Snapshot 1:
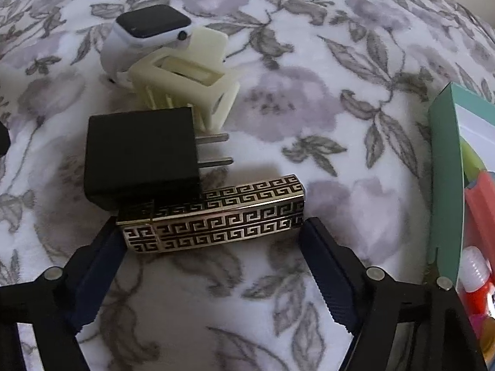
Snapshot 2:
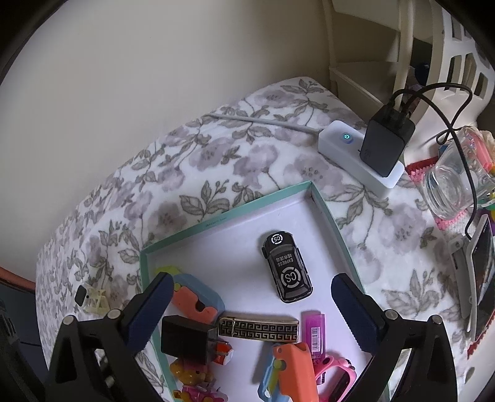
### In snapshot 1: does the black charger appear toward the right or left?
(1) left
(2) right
(1)

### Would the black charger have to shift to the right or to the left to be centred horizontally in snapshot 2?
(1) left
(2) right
(1)

